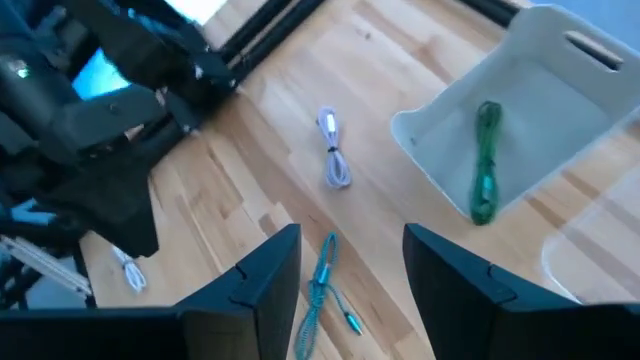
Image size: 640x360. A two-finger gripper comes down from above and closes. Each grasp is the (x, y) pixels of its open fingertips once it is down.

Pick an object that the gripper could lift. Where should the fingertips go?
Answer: [[322, 151], [346, 143]]

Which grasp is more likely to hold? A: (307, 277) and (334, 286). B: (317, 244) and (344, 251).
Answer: A

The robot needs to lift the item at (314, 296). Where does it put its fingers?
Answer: [[306, 275], [337, 286]]

